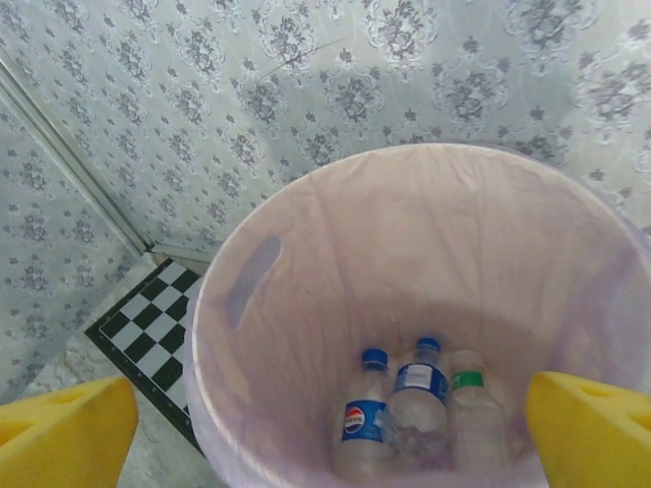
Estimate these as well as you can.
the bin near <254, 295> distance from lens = 0.320m
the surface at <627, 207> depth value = 0.384m
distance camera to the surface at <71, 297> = 0.738m
